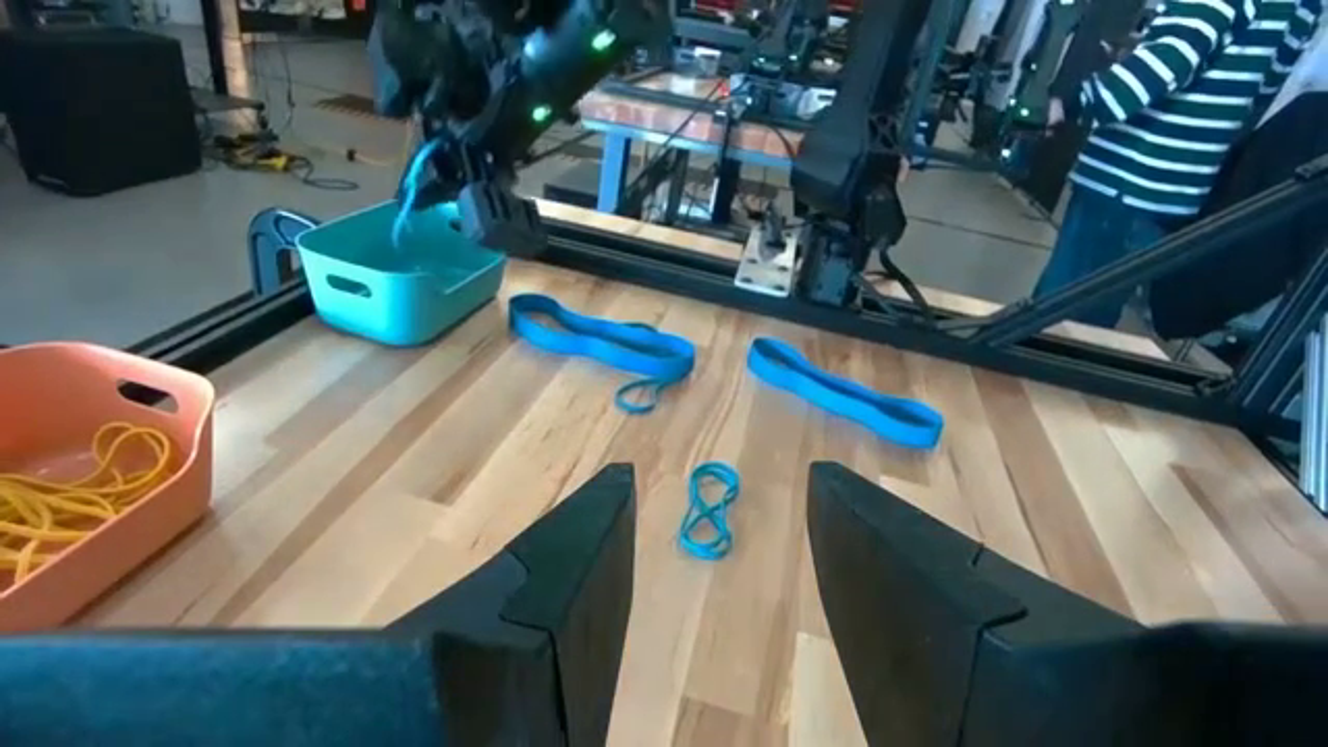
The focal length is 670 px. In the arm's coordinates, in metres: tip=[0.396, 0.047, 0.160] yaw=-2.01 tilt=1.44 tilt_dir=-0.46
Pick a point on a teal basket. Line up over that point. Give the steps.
Teal basket: pixel (395, 291)
Spot straight below the gripper: below the picture
Gap right in the picture ≈ -0.171 m
Gap up in the picture ≈ 0.316 m
Picture right, in the arm's axes = (cos(yaw), sin(yaw)) = (cos(-2.01), sin(-2.01)) = (-0.425, -0.905)
Picture up, in the arm's axes = (-sin(yaw), cos(yaw)) = (0.905, -0.425)
Move = gap right * picture right + gap up * picture up = -0.171 * (-0.425, -0.905) + 0.316 * (0.905, -0.425) = (0.359, 0.020) m
New position = tip + move = (0.396, 0.047) + (0.359, 0.020) = (0.755, 0.067) m
Length of the move = sqrt(0.359^2 + 0.020^2) = 0.360 m
Lined up already (within 0.02 m)? 0.360 >= 0.02, so no
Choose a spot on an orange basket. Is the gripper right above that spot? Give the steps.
Orange basket: pixel (71, 382)
Spot straight below the gripper: below the picture
Gap right in the picture ≈ -0.269 m
Gap up in the picture ≈ 0.180 m
Picture right, in the arm's axes = (cos(yaw), sin(yaw)) = (cos(-2.01), sin(-2.01)) = (-0.425, -0.905)
Picture up, in the arm's axes = (-sin(yaw), cos(yaw)) = (0.905, -0.425)
Move = gap right * picture right + gap up * picture up = -0.269 * (-0.425, -0.905) + 0.180 * (0.905, -0.425) = (0.277, 0.167) m
New position = tip + move = (0.396, 0.047) + (0.277, 0.167) = (0.673, 0.214) m
Length of the move = sqrt(0.277^2 + 0.167^2) = 0.323 m
Lined up (within 0.02 m)? 0.323 >= 0.02, so no
